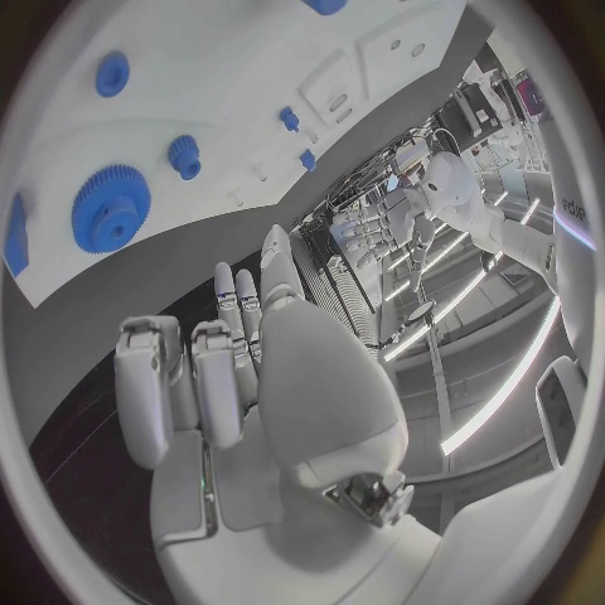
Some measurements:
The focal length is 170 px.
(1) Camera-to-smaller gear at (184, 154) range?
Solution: 8.2 cm.
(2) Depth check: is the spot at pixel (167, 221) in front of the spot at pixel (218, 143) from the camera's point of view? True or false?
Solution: False.
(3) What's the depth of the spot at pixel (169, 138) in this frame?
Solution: 7.2 cm.
